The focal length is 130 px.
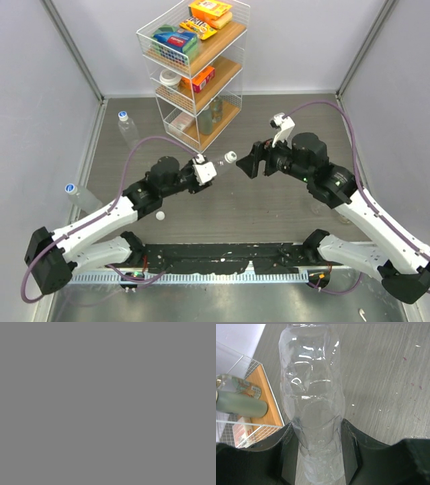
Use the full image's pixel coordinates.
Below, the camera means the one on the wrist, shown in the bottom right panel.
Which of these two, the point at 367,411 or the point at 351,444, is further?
the point at 367,411

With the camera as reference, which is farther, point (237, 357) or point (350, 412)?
point (237, 357)

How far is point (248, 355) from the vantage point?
59.3cm

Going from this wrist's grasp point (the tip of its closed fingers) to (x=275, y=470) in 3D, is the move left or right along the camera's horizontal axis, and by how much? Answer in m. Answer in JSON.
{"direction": "left", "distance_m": 0.021}

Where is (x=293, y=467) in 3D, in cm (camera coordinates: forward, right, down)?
(10.9, -2.5, 5.2)

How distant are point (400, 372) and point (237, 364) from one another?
23.54 inches

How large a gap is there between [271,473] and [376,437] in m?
0.256

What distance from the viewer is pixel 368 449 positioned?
6.0 centimetres

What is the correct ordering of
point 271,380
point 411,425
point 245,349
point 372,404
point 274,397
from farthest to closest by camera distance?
point 245,349 > point 271,380 > point 274,397 > point 372,404 > point 411,425

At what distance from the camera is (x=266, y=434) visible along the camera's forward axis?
0.418 meters

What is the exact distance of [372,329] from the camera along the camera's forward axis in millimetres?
335

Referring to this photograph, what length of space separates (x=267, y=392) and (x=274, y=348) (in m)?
0.188

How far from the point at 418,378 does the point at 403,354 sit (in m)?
0.064

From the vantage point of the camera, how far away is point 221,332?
50.0 cm

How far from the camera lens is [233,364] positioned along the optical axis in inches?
21.21

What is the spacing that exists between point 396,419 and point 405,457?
0.261 metres

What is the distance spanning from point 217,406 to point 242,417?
12.6 centimetres

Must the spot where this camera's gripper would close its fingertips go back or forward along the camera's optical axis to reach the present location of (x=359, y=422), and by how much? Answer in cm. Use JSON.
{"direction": "forward", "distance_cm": 15.1}

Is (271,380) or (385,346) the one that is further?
(271,380)

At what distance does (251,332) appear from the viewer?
1.903ft

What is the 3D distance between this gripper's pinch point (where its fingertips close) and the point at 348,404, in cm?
18.6

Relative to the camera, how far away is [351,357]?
1.134 feet

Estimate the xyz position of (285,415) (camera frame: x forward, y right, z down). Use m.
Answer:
(0.411, -0.118, 0.031)

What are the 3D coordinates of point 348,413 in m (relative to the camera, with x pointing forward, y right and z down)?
(0.318, 0.059, 0.020)

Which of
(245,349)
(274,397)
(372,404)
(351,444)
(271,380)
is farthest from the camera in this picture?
(245,349)

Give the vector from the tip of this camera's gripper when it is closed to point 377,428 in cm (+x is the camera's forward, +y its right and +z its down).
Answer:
(13.0, 11.9, 3.1)

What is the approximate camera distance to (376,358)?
1.028 ft
